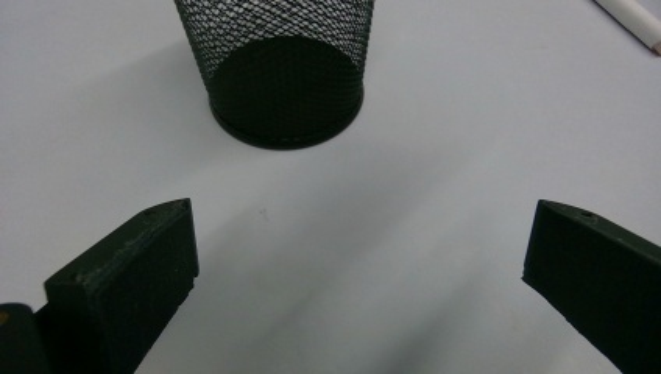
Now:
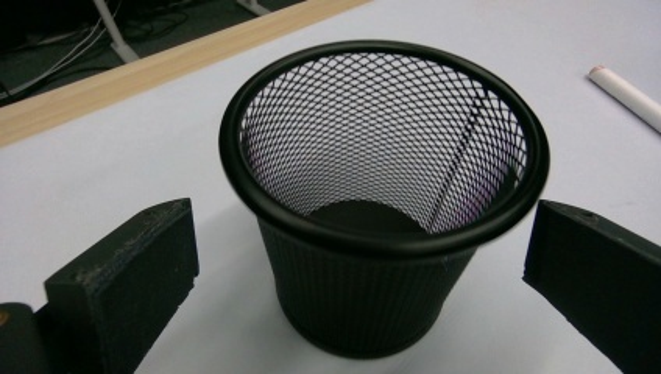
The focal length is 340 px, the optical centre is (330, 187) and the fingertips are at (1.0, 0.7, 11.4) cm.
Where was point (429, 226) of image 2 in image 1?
[350, 53]
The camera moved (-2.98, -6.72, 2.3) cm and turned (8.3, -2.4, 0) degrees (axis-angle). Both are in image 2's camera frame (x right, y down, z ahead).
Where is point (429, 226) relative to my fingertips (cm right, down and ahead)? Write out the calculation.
Same point in image 1: (350, 53)
Lens distortion: small
Without the rotation = (350, 53) rotated by (-8.3, 2.4, 0) degrees = (363, 107)
Disparity in y = 107 - 226 = -119 px
Pixels from centre = 107 - 187 = -80 px
Depth = (focal length * move down - pixels from centre * move ahead) / disparity = (340 * (-6.72) - (-80) * 2.3) / (-119) = (-2284.8 - (-184)) / (-119) = -2100.8 / (-119) = 17.7 cm
Right of the camera = (x - centre x) * depth / focal length = (429 - 330) * 17.7 / 340 = 5.2 cm
Down from the camera = (y - centre y) * depth / focal length = (226 - 187) * 17.7 / 340 = 2.0 cm
From the fingertips = (right, down, depth) - fingertips = (5.2, 2.0, 17.7) - (1.0, 0.7, 11.4) = (4.2, 1.3, 6.3) cm
Would the fingertips close on that exact spot? no
